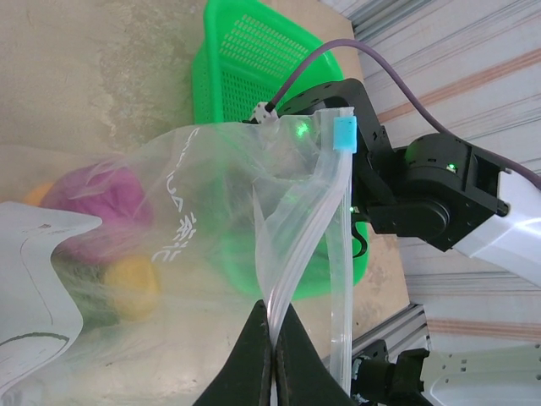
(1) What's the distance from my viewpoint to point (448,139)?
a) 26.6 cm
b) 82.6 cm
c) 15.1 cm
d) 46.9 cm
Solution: a)
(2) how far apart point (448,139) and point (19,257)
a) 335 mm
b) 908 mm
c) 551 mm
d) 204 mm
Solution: a)
